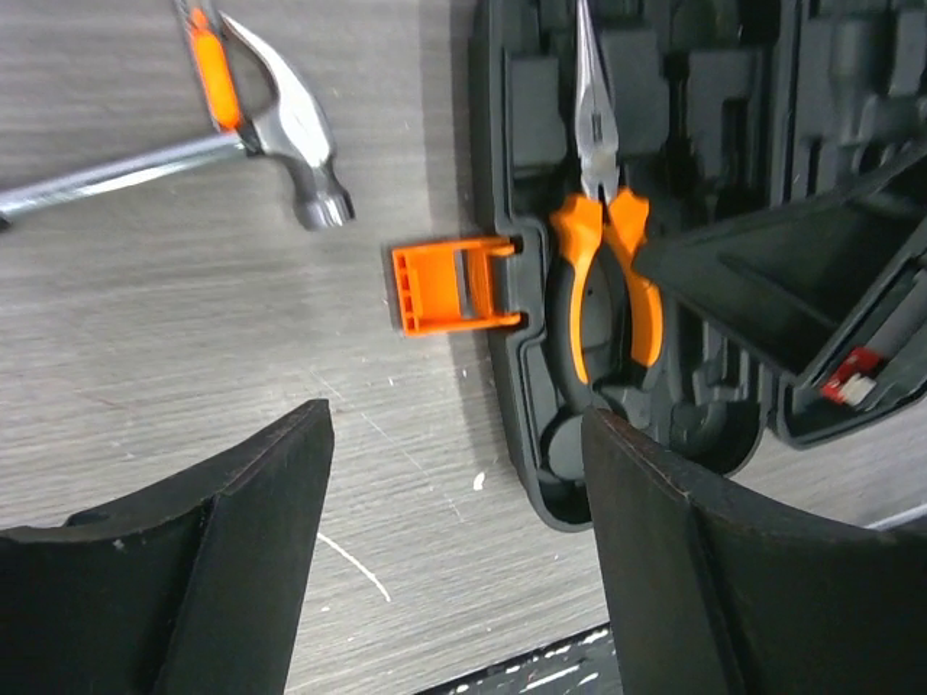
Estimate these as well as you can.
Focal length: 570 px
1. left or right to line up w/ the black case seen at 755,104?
right
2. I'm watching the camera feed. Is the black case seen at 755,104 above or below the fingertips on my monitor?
above
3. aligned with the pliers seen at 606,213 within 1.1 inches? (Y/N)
N
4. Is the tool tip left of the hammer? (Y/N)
N
